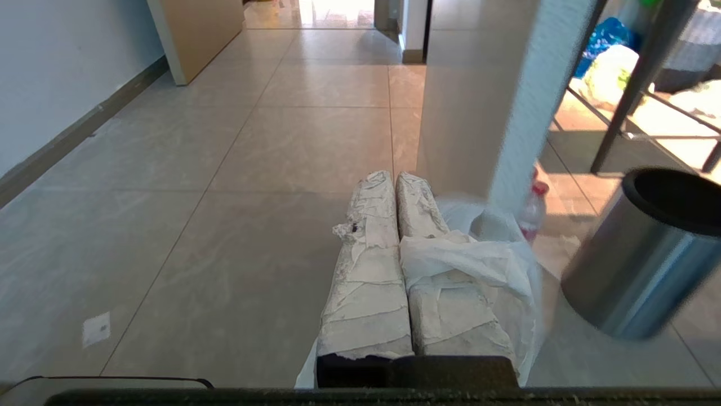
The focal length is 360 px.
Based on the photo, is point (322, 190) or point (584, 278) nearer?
point (584, 278)

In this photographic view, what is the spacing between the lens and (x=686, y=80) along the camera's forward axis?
169.9cm

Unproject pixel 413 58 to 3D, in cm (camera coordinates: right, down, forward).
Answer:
(29.5, -83.3, 205.9)

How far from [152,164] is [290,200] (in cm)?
56.8

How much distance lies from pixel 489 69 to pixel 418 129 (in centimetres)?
110.4

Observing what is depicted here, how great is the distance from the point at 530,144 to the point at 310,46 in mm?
2220

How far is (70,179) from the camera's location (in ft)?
4.094

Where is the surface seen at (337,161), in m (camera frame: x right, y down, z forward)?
(-0.084, -0.161, 1.319)

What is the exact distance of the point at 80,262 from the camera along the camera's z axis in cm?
96.3

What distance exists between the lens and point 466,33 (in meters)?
0.517

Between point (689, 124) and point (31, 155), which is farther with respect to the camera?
point (689, 124)

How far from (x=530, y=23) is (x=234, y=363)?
0.774 meters

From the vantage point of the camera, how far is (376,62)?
2072mm

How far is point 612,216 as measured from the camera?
0.715 m

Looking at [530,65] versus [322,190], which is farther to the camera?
[322,190]

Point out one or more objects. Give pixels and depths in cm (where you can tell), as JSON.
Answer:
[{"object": "red cap", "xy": [539, 187]}, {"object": "steel bin", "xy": [636, 270], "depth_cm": 69.7}]

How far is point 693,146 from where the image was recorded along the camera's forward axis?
4.516 feet

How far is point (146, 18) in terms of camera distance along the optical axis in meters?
1.815
